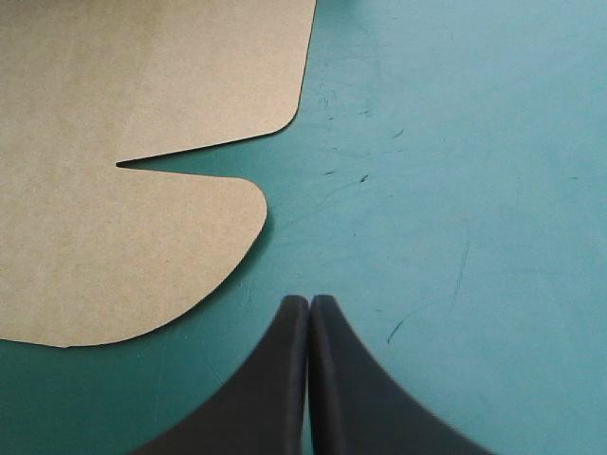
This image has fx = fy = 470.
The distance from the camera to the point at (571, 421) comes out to 19 centimeters.
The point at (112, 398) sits 22 centimeters from the camera.
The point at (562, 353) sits 20 centimeters from the camera.
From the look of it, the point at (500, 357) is 20 centimeters from the camera.
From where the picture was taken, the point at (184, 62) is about 29 centimeters away.
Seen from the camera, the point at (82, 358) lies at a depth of 22 centimeters.
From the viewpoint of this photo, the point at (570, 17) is 27 centimeters away.
